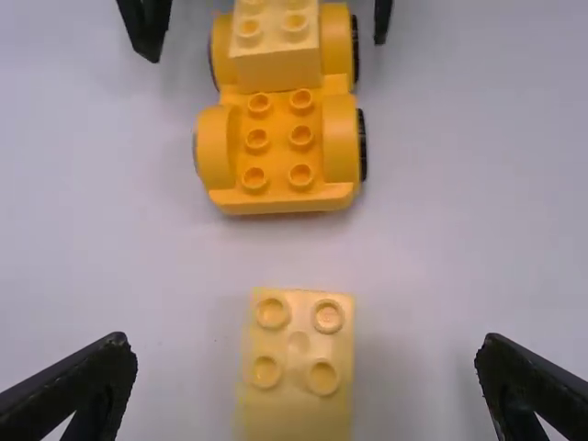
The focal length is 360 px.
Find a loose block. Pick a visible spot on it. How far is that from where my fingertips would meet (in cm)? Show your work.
Where the fingertips would meet: pixel (303, 354), depth ~ 9.5 cm
Loose block: pixel (299, 368), depth ~ 10.1 cm
Ahead = object depth - fingertip depth = 10.1 - 9.5 = 0.6 cm
Right of the fingertips ~ -0.1 cm
Down from the fingertips ~ 0.6 cm
Total distance = sqrt(ahead**2 + right**2 + down**2) = sqrt(0.6**2 + (-0.1)**2 + 0.6**2) = 0.9 cm
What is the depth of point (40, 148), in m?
0.17
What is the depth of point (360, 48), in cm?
16.9
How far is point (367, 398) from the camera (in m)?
0.11
